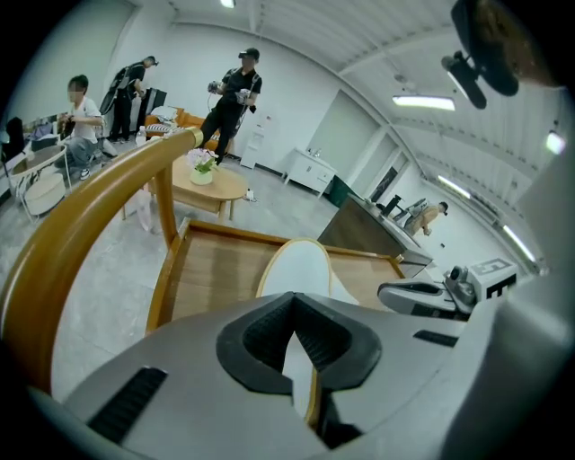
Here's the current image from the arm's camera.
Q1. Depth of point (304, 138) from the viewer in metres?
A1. 2.67 m

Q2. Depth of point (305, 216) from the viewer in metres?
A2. 2.06 m

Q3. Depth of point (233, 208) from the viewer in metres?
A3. 1.14 m

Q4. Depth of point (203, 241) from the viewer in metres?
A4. 0.19 m

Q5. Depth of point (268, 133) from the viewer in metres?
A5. 2.48 m

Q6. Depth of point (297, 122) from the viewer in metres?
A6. 2.43 m

